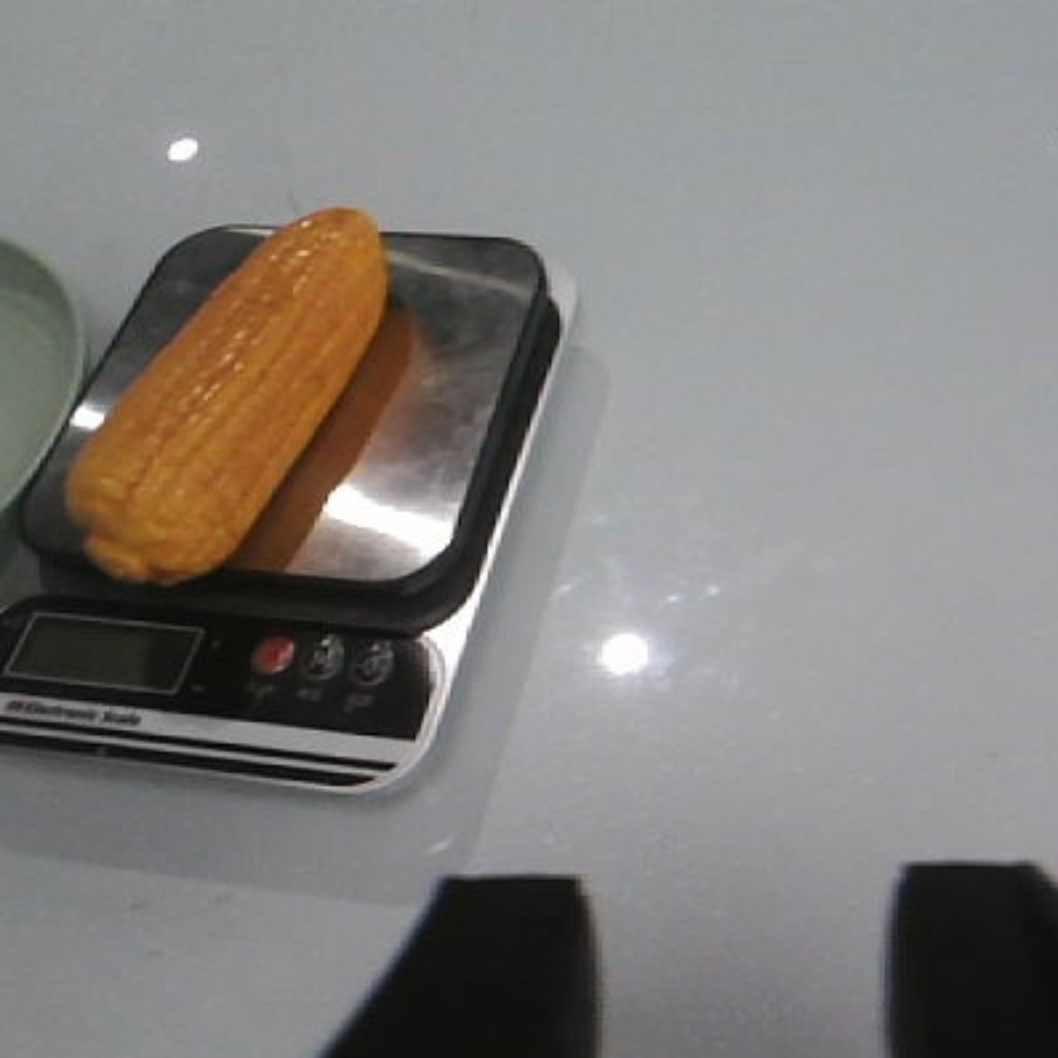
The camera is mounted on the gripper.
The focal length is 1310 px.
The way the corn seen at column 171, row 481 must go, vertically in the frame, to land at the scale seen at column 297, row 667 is down.
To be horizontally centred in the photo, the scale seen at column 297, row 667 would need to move right.
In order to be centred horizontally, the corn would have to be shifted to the right.
